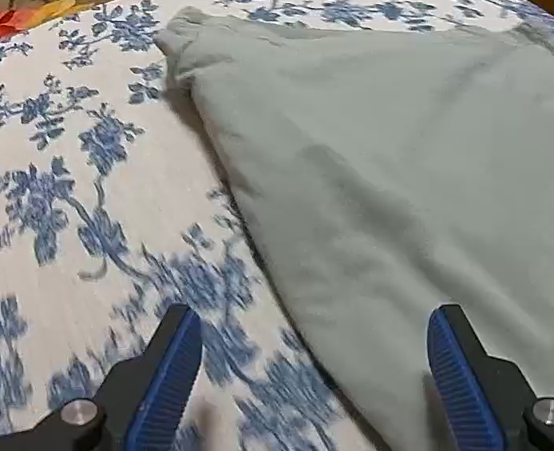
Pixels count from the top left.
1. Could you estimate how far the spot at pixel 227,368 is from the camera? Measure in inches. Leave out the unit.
5.8
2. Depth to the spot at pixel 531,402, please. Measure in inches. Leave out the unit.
3.1
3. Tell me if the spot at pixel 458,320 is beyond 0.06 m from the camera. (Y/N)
Y.
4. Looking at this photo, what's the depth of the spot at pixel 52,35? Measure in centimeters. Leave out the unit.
27.7
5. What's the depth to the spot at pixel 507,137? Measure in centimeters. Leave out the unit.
21.2
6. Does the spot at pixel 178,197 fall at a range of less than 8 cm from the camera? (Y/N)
N.
